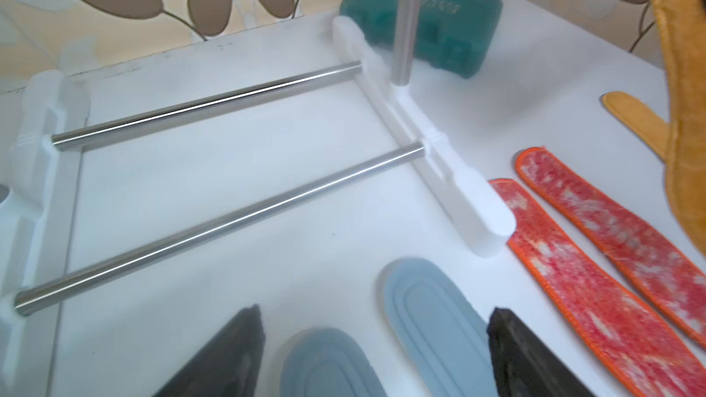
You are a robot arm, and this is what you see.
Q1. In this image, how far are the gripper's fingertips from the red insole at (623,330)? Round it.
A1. 11 inches.

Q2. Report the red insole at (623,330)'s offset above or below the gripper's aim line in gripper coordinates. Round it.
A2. Down 6 inches.

